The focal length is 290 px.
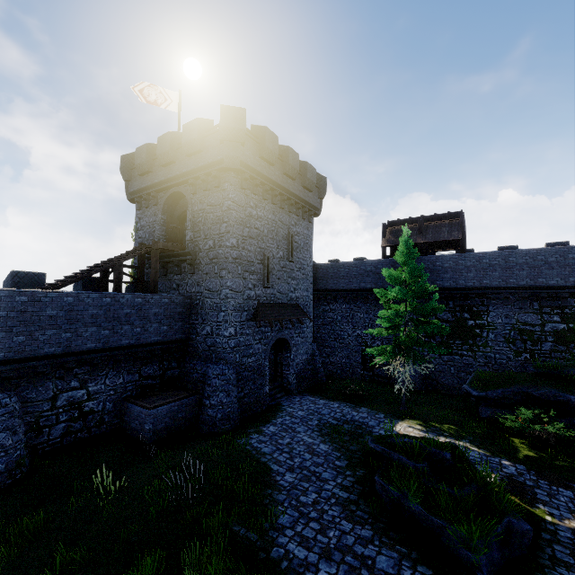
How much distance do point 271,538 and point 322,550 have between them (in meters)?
1.36

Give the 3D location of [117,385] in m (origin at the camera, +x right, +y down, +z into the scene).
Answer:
(-8.39, 4.85, 14.17)

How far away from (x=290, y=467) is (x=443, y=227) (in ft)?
69.9

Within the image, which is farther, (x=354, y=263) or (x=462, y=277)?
(x=354, y=263)

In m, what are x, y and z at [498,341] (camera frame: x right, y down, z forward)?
(15.00, 3.87, 20.47)

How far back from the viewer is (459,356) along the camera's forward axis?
21.7 m

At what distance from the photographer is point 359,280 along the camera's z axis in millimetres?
25719

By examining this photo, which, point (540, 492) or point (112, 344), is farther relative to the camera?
point (112, 344)

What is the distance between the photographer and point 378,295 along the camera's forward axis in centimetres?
1758

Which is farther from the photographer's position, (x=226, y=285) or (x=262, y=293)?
(x=262, y=293)

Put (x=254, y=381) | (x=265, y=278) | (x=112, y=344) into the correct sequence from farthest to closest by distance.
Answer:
(x=265, y=278), (x=254, y=381), (x=112, y=344)

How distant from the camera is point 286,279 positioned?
67.2 ft

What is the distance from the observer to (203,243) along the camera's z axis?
669 inches

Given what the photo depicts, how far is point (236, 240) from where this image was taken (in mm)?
16281

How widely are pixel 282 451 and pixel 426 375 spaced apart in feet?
51.1

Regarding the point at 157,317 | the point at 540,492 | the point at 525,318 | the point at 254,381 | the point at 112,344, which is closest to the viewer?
the point at 540,492

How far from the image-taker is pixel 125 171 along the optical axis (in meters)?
20.8

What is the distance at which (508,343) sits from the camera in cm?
2017

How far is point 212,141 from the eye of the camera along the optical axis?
16312 mm

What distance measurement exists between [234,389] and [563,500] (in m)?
13.2

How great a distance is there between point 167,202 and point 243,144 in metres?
7.03

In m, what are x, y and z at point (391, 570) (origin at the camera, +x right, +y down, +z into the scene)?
(2.34, 6.40, 6.49)

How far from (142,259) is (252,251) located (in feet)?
21.9
